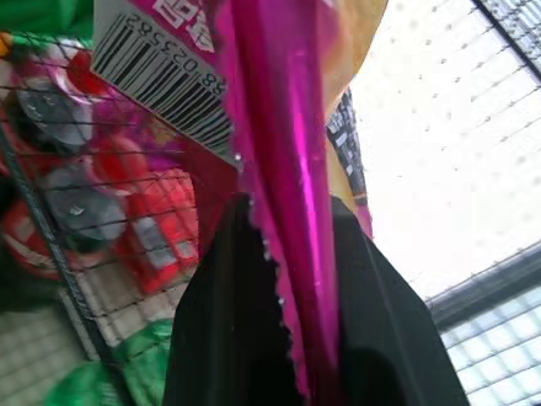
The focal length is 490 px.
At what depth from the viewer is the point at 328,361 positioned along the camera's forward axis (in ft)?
0.209

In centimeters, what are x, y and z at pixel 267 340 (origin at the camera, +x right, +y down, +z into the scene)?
(0.0, 1.7, 6.2)

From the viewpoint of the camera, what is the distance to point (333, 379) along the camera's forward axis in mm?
64

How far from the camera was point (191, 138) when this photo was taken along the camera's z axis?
114 millimetres

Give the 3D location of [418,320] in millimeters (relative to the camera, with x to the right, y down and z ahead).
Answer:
(19, 15, 66)

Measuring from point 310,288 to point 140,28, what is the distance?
2.47 inches

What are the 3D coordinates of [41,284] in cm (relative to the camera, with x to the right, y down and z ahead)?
(-15.7, 5.6, 32.2)

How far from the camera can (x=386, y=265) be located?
72 mm

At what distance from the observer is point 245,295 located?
6.4cm

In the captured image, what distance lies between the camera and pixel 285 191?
6.3 cm

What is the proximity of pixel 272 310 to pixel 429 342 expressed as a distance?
0.020 m

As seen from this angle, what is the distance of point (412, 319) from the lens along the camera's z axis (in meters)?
0.066

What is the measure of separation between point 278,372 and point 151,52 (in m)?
0.068

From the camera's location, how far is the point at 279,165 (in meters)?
0.063

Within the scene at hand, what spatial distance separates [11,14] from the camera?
0.155 meters

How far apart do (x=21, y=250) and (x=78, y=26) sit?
166 millimetres

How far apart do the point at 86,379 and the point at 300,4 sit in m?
0.271
